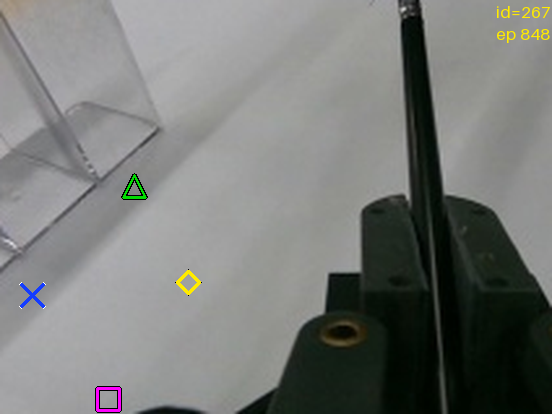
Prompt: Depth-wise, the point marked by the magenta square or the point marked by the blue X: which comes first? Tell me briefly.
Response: Closer: the point marked by the magenta square

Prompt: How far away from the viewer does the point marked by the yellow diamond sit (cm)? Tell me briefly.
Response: That's 20.6 centimeters.

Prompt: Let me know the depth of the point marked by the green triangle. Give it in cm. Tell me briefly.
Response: Roughly 24.9 centimeters.

